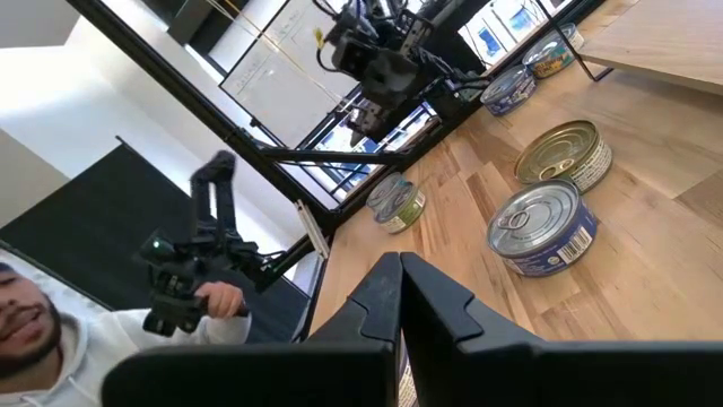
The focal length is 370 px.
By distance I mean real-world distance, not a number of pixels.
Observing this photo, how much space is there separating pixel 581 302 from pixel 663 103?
0.222 meters

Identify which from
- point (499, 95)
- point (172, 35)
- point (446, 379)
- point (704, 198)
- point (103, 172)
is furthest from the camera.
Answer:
point (172, 35)

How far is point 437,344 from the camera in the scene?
0.067 m

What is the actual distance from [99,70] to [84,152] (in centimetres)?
65.7

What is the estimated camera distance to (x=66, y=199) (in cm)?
118.0

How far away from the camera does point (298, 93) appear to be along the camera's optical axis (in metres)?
3.045

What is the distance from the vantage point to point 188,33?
2321 mm

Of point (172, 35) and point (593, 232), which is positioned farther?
point (172, 35)

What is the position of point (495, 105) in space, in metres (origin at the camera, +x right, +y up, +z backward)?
(0.204, 0.161, -0.593)

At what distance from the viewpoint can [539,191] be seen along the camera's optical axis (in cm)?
33.3

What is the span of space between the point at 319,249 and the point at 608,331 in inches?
22.87

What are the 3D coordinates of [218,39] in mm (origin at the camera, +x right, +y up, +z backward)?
(-1022, 1123, -2468)

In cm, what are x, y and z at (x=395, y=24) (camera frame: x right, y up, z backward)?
(3.7, 25.0, -50.7)

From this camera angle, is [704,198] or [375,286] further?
[704,198]

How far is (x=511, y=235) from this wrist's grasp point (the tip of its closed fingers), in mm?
237

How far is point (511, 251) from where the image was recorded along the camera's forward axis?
30.3cm

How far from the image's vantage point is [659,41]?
339mm

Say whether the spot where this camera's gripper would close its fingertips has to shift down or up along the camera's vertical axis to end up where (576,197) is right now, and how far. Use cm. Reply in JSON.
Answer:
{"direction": "up", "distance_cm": 2.5}

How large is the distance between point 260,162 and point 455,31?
0.629 metres

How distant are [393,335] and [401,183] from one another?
1.831 feet

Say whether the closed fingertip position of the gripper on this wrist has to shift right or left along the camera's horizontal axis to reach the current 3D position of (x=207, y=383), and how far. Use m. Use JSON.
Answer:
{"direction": "left", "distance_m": 0.026}

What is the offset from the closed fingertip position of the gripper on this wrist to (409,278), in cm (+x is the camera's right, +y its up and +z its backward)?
(-0.1, 0.1, 2.2)

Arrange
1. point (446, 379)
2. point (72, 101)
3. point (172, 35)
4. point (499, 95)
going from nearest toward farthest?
point (446, 379), point (499, 95), point (72, 101), point (172, 35)

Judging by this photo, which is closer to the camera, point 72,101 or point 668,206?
point 668,206

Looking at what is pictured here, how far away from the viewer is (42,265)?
1.040 metres

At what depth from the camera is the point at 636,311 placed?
0.231m

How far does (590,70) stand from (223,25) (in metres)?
2.551
